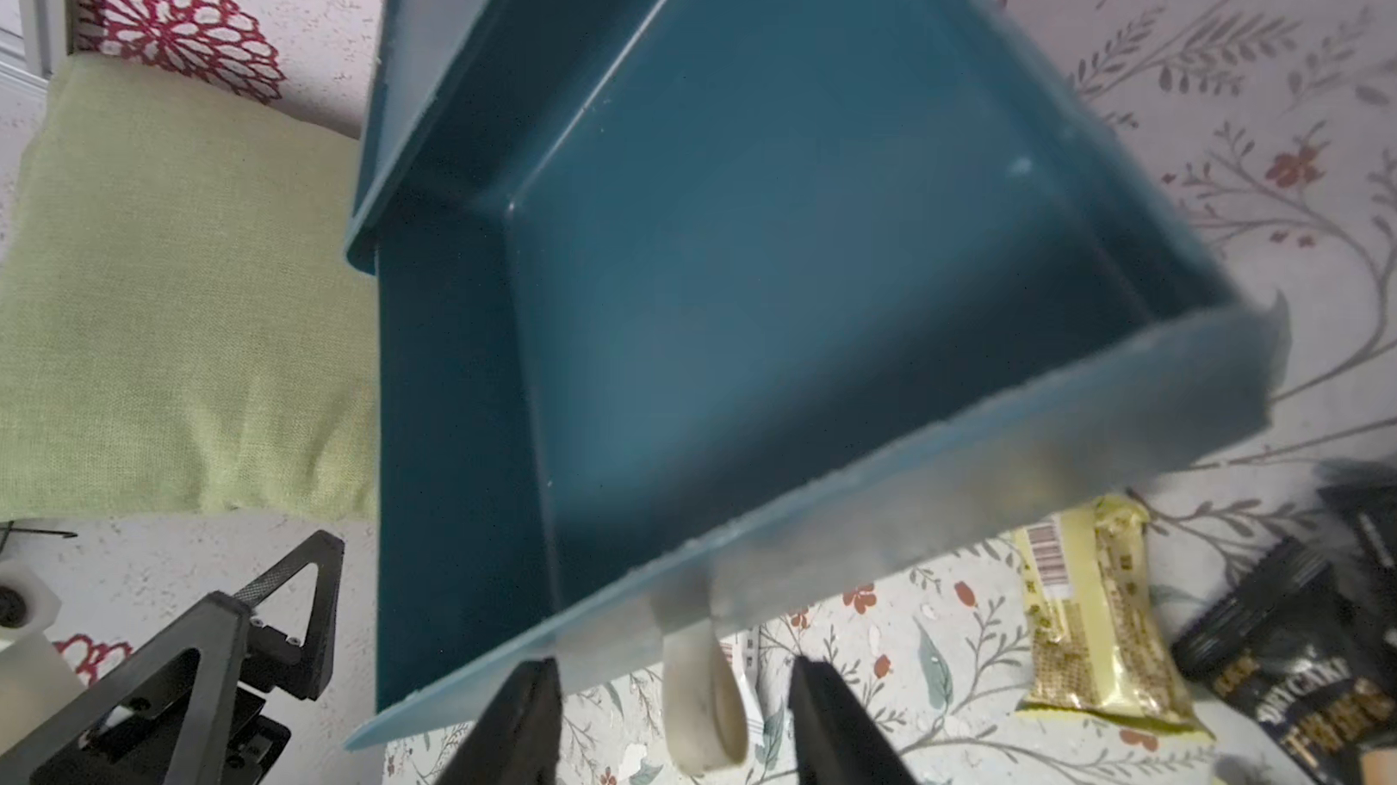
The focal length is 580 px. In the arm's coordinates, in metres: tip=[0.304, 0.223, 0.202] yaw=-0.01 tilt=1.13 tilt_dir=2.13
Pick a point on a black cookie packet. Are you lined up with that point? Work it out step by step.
Black cookie packet: at (1307, 660)
Where the gripper would land if it went straight down: (715, 694)
Gap right in the picture ≈ 0.064 m
Gap up in the picture ≈ 0.004 m
Picture right, in the arm's axes = (cos(yaw), sin(yaw)) = (cos(-0.01), sin(-0.01)) = (1.000, -0.010)
Picture up, in the arm's axes = (-sin(yaw), cos(yaw)) = (0.010, 1.000)
Move = gap right * picture right + gap up * picture up = 0.064 * (1.000, -0.010) + 0.004 * (0.010, 1.000) = (0.064, 0.003) m
Target = tip + move = (0.304, 0.223) + (0.064, 0.003) = (0.368, 0.226) m
Distance to move = sqrt(0.064^2 + 0.003^2) = 0.064 m
Lined up (within 0.02 m)? 0.064 >= 0.02, so no
